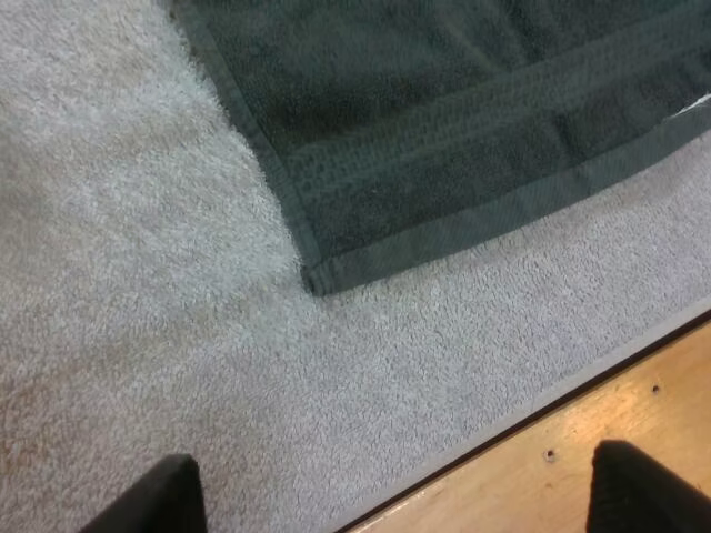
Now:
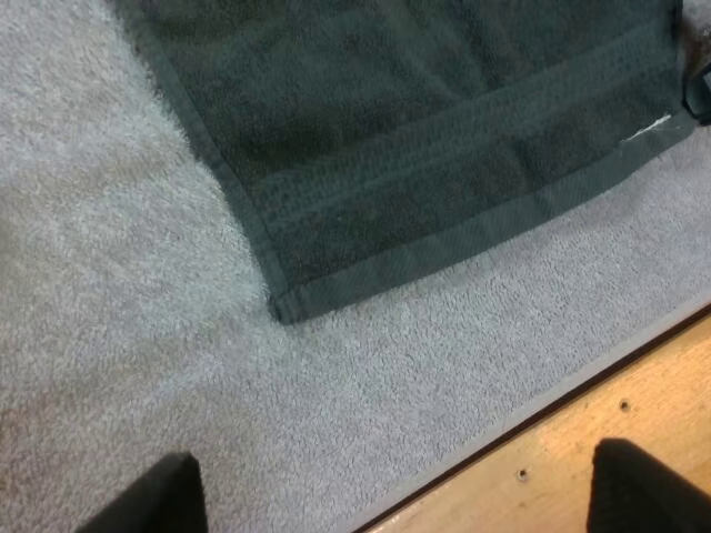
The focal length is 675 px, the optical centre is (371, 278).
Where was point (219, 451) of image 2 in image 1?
[247, 421]
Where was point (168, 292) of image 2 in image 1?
[199, 261]
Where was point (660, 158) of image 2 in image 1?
[701, 138]
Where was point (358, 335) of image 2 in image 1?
[387, 310]
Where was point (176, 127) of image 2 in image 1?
[208, 95]
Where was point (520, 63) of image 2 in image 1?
[561, 36]
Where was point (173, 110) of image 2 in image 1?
[208, 77]
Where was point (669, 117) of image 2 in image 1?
[709, 96]
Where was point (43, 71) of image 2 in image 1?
[78, 36]
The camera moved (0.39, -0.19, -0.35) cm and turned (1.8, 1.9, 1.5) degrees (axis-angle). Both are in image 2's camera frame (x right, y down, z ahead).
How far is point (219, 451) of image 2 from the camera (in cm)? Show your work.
In image 1: (247, 421)
Lens distortion: small
Without the rotation = (247, 421) rotated by (-1.8, -1.9, -1.5) degrees = (227, 448)
Shift in x = 227 - 219 = 8 px, too small to triangulate
Estimated depth ≈ 28.0 cm
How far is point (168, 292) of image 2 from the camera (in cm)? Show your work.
In image 1: (199, 261)
Lens distortion: small
Without the rotation = (199, 261) rotated by (-1.8, -1.9, -1.5) degrees = (175, 287)
Shift in x = 175 - 168 = 7 px, too small to triangulate
Estimated depth ≈ 27.9 cm
